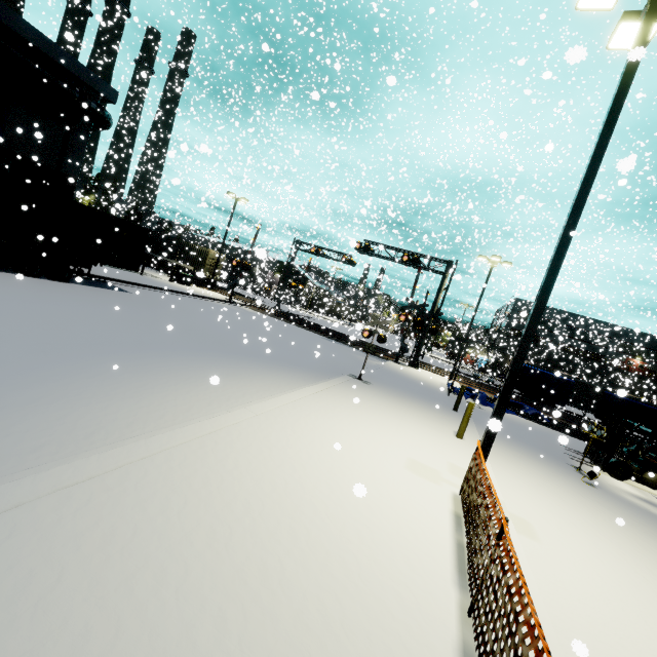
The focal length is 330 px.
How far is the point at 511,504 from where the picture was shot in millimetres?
6926

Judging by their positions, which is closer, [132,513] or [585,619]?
[132,513]

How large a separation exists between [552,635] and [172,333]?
1240cm

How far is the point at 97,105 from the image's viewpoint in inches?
730

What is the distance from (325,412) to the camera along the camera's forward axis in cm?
834

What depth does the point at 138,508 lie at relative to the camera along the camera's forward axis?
3.36 meters

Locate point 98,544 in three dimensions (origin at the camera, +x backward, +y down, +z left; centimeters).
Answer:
(-284, 187, 199)

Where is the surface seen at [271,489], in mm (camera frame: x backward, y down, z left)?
(-4414, 2159, 766)

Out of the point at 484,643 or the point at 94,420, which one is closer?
the point at 484,643

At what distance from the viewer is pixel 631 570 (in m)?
5.87

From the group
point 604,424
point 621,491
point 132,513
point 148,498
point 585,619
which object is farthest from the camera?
point 604,424

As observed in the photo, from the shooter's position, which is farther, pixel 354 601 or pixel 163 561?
pixel 354 601

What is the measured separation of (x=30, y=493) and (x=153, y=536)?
1210mm

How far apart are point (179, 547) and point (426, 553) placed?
297 centimetres

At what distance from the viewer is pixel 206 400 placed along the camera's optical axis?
23.8 feet

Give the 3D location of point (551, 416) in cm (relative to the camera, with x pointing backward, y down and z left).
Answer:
(-2425, 648, -1648)

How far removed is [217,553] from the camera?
3141mm

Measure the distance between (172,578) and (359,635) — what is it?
5.44 feet

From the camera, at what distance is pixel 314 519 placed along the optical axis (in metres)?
4.11

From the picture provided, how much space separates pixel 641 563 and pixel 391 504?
544 cm

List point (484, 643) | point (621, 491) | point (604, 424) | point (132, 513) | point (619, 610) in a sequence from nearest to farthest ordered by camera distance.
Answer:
point (484, 643) → point (132, 513) → point (619, 610) → point (621, 491) → point (604, 424)

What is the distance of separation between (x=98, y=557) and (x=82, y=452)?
81.9 inches

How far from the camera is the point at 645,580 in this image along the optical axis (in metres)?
5.67
